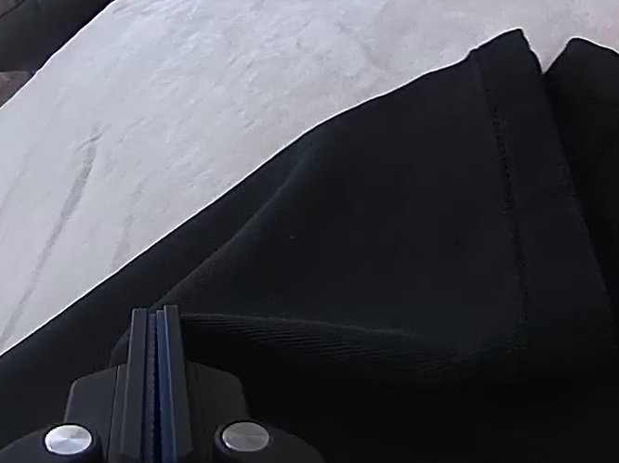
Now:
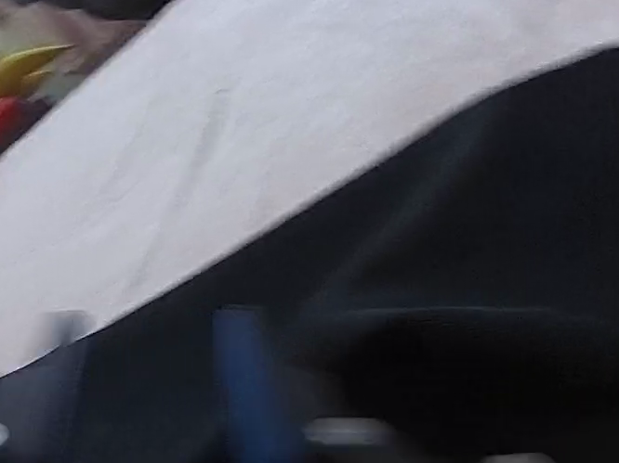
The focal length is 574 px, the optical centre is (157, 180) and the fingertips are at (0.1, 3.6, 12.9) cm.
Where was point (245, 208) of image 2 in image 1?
[109, 251]
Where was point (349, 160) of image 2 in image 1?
[202, 200]
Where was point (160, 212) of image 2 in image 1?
[34, 260]
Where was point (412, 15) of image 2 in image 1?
[271, 54]
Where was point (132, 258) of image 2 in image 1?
[7, 306]
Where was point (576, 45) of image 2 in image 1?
[418, 73]
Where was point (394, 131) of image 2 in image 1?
[244, 169]
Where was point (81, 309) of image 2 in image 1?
out of view
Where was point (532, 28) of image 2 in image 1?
[380, 60]
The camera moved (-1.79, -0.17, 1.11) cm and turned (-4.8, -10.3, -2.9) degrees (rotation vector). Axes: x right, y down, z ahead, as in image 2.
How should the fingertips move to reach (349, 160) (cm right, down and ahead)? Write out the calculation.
Match in image 1: (202, 200)
Lens distortion: too large to triangulate
Depth by eye ≈ 25.1 cm
Right of the camera ≈ 8.8 cm
Down from the camera ≈ -0.9 cm
From the fingertips = (right, down, depth) - fingertips = (8.8, -0.9, 25.1) - (0.1, 3.6, 12.9) = (8.7, -4.5, 12.2) cm
Is that point where the fingertips would close? no
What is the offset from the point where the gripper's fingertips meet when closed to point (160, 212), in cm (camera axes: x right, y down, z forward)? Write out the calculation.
Match in image 1: (34, 260)
Lens distortion: too large to triangulate
Depth by eye ≈ 37.6 cm
Right of the camera = (x - centre x) × depth / focal length = (160 - 157) × 37.6 / 574 = 0.2 cm
Down from the camera = (y - centre y) × depth / focal length = (212 - 180) × 37.6 / 574 = 2.1 cm
From the fingertips = (right, down, depth) - fingertips = (0.2, 2.1, 37.6) - (0.1, 3.6, 12.9) = (0.1, -1.5, 24.7) cm
Is that point where the fingertips would close? no
